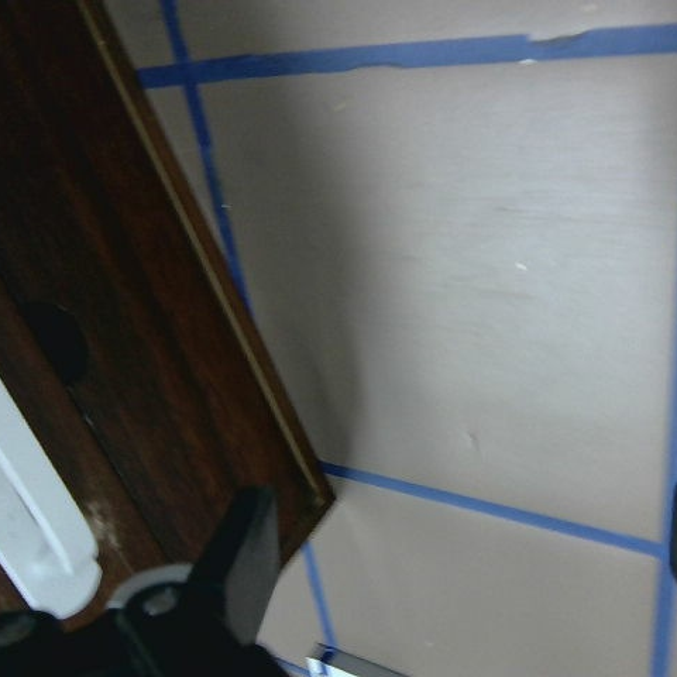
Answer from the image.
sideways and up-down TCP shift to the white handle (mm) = left by 167, then down by 44
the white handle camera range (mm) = 250
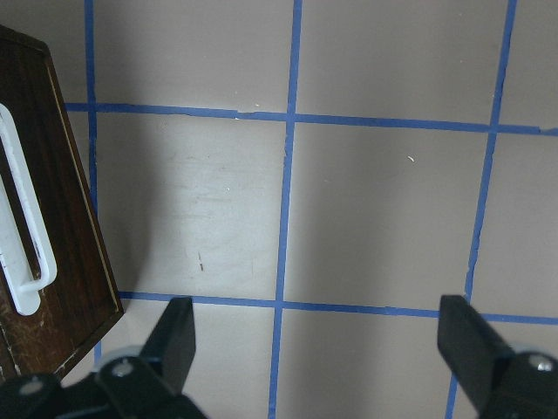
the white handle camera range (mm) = 345
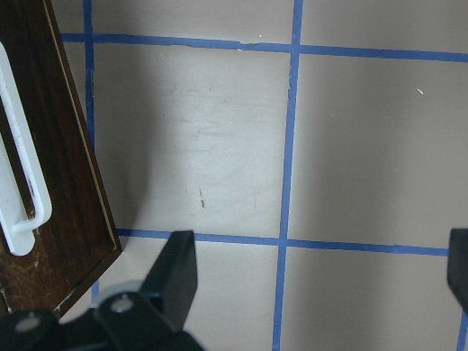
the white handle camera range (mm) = 343
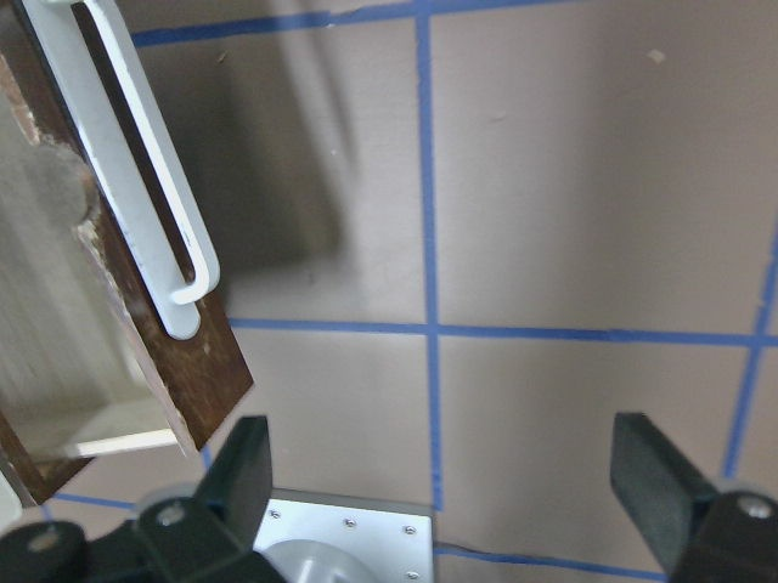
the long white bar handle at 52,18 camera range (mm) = 266
